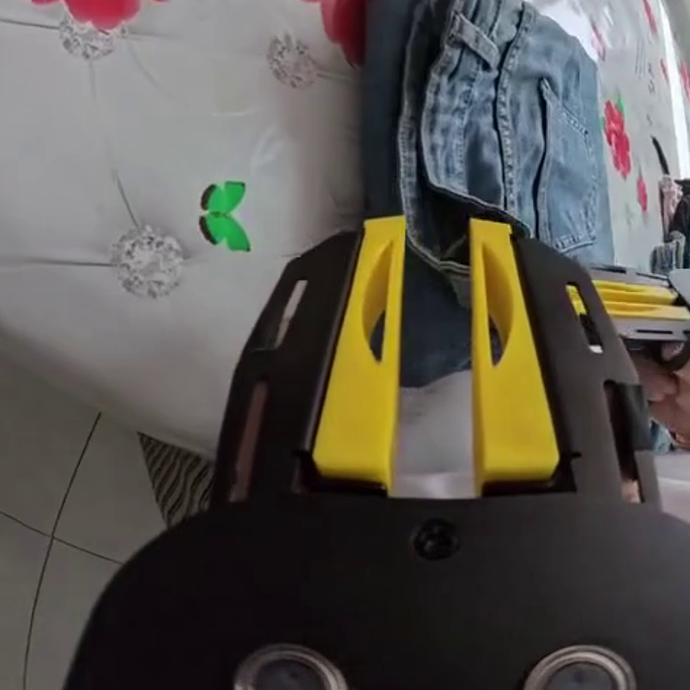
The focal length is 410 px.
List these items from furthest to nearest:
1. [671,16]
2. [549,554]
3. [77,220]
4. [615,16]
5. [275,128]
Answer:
[671,16], [615,16], [275,128], [77,220], [549,554]

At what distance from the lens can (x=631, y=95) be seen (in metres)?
0.622

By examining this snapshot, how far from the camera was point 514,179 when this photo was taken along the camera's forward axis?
265 mm

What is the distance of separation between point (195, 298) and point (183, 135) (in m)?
0.088

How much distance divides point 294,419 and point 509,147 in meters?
0.273

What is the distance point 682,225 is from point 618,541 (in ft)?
3.637

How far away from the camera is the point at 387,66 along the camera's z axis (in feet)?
0.754

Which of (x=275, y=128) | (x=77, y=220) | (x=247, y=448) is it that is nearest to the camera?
(x=247, y=448)

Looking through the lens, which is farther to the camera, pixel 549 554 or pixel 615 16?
pixel 615 16

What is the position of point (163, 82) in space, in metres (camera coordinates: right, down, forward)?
(-0.110, -0.134, 0.187)

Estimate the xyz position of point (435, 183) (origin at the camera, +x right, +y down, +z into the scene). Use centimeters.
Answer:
(5.4, -9.8, 23.3)

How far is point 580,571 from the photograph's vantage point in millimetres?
48

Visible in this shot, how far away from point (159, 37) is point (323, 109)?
117 mm

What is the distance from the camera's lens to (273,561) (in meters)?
0.057

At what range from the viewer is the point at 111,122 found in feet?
0.581

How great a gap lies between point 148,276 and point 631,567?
0.724 ft

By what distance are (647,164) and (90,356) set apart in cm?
104.1

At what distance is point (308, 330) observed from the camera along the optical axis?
90 mm

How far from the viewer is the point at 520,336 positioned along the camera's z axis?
0.081 meters

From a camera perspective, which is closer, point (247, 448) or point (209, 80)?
point (247, 448)

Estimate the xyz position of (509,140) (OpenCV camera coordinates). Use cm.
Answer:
(12.0, -14.9, 25.8)

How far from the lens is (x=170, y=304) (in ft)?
0.697

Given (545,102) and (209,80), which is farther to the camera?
(545,102)
